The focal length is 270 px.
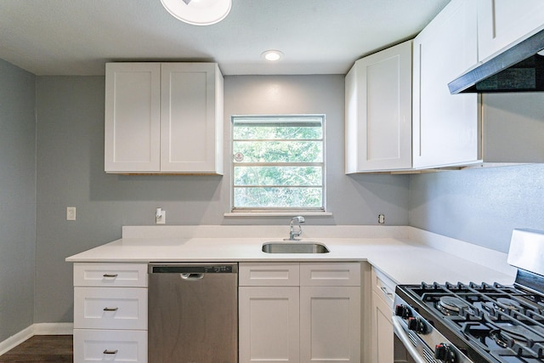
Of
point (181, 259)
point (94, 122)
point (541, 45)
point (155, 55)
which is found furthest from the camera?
point (94, 122)

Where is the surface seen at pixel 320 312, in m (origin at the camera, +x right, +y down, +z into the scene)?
(0.32, 0.87, 1.79)

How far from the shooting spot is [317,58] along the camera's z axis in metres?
2.14

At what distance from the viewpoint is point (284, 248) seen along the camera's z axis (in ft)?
7.72

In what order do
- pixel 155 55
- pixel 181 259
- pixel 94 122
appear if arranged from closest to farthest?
pixel 181 259 < pixel 155 55 < pixel 94 122

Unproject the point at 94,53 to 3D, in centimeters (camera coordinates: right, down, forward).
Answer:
(-135, -98, 206)

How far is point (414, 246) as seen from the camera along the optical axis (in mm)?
2100

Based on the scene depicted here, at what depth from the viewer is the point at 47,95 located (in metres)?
2.48

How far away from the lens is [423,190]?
2.21 meters

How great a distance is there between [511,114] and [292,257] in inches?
53.3

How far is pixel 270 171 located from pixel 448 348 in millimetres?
1902

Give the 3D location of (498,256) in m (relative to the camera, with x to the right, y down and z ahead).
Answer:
(1.24, 0.41, 1.49)

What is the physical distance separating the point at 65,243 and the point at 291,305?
213cm

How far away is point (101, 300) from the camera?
177cm

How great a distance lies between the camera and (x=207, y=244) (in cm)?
219

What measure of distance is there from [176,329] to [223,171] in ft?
4.19

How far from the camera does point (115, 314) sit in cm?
176

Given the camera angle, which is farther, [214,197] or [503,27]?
[214,197]

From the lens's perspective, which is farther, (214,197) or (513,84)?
(214,197)

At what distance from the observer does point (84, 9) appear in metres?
1.56

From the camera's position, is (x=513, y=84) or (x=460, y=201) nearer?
(x=513, y=84)

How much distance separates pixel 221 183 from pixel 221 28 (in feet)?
4.09

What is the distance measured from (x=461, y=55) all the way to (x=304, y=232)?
65.3 inches
